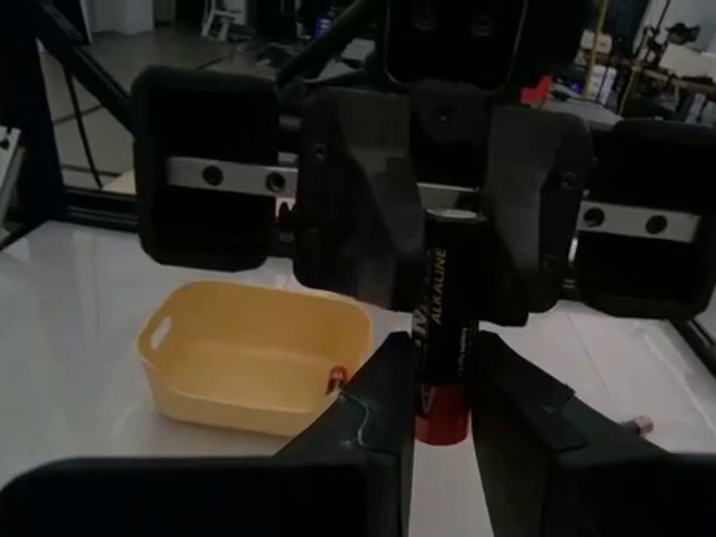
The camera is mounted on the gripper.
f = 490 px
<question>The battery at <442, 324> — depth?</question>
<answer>9.0 centimetres</answer>
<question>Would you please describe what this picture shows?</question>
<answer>A black gripper is holding a black and red alkaline battery over a white surface, with a yellow plastic bin to the left and a cluttered room in the background.</answer>
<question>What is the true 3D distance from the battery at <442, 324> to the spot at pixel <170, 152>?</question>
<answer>10.6 centimetres</answer>
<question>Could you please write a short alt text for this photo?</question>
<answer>A black robotic gripper holds a battery upright above a white surface with a yellow bin on it.</answer>
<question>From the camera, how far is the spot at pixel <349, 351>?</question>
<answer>39.0 centimetres</answer>
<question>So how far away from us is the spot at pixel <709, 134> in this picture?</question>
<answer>13.5 centimetres</answer>
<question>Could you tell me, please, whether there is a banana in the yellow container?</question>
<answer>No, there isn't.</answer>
